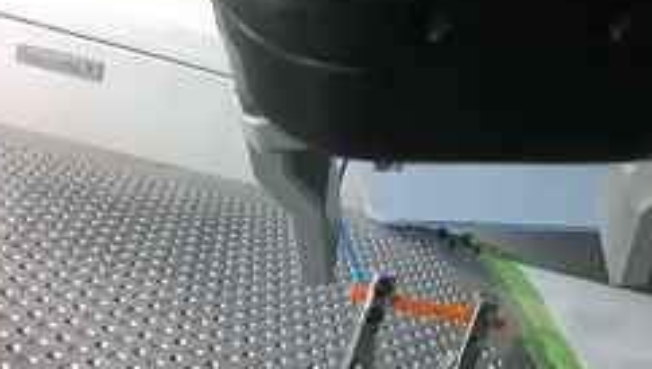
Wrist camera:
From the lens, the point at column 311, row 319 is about 56 centimetres away.
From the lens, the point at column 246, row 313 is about 55 centimetres away.
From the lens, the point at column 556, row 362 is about 60 centimetres away.
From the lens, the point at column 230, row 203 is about 76 centimetres away.
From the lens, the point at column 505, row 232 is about 89 centimetres away.
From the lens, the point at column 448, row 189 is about 89 centimetres away.
